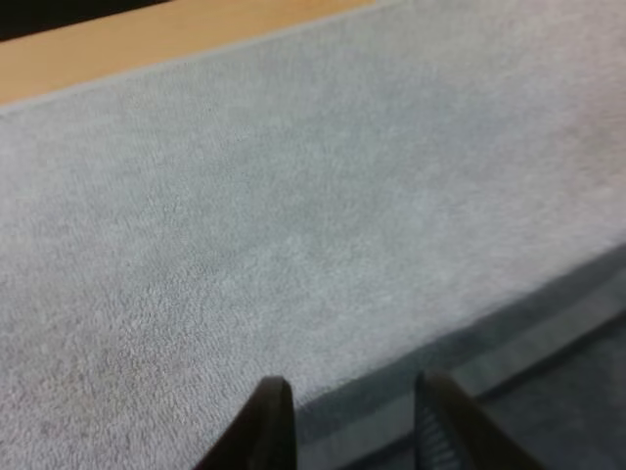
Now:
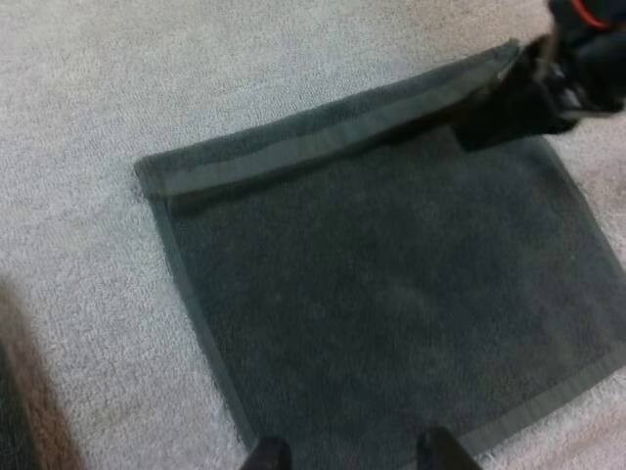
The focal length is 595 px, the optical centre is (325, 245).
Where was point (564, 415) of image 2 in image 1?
out of view
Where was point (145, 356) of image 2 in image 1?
out of view
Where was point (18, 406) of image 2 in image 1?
out of view
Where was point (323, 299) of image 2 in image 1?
out of view
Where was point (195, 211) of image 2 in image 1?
out of view
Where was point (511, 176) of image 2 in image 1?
out of view
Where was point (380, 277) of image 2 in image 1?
out of view
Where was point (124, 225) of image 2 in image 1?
out of view
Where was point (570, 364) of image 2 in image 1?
out of view
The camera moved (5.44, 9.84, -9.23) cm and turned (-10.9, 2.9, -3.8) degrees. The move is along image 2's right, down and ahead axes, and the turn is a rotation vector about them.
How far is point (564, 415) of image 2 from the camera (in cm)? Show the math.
Same point in image 1: out of view, so can't triangulate
Depth by eye ≈ 37.0 cm
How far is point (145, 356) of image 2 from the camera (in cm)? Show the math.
Same point in image 1: out of view, so can't triangulate
Depth by eye ≈ 33.0 cm
